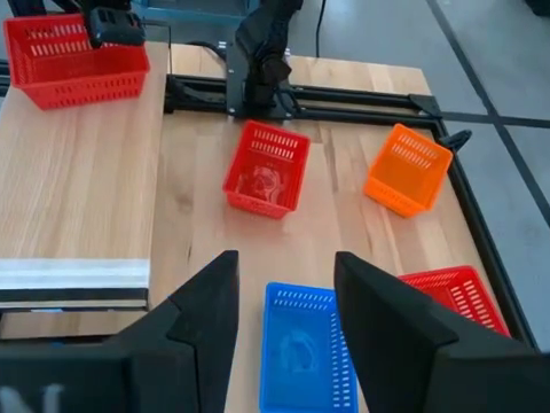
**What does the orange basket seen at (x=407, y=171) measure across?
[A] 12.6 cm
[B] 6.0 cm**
A

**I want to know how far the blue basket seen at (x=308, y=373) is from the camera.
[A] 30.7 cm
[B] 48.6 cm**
B

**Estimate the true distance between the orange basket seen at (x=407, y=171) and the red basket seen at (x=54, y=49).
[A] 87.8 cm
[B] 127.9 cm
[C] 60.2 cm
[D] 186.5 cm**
C

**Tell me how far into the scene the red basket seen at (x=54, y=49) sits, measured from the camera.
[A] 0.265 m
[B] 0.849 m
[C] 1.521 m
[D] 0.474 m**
D

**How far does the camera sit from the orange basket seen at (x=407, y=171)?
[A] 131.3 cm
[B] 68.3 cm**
B

